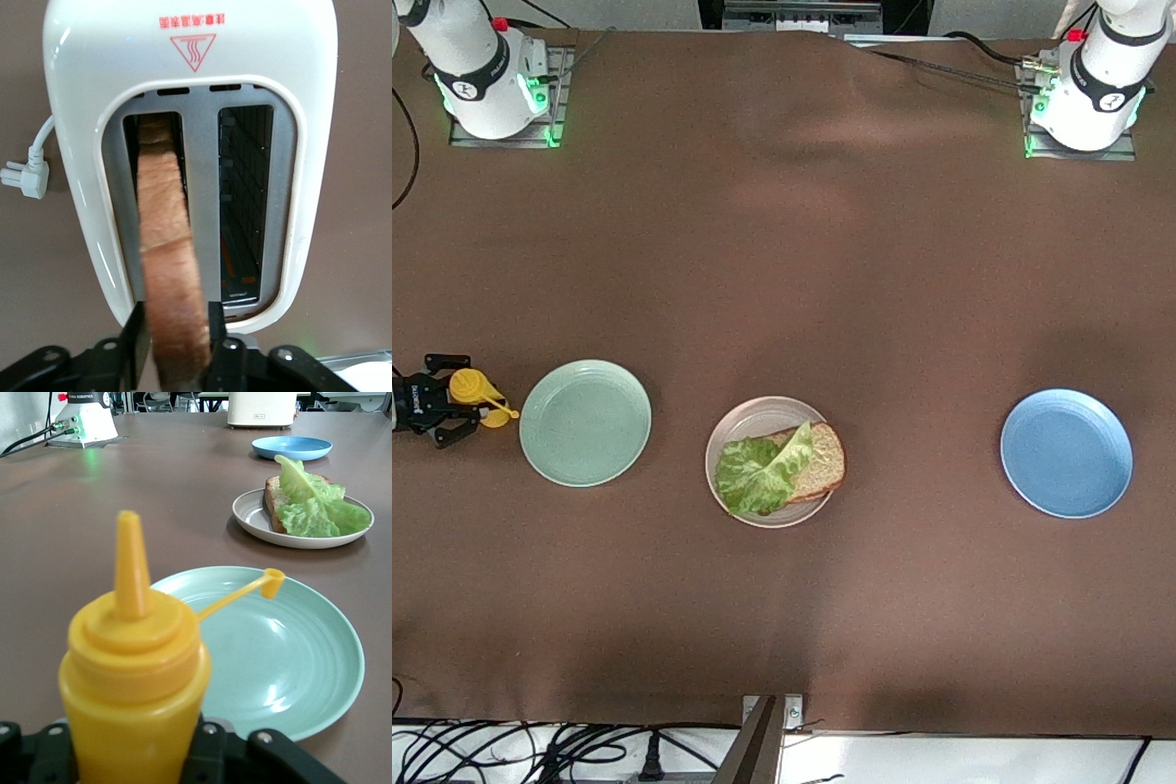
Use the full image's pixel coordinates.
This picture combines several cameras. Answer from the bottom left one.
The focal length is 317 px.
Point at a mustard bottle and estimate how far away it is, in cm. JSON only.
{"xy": [134, 686], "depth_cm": 8.9}
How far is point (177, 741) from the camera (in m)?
0.100
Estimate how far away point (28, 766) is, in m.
0.099
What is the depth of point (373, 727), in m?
0.218
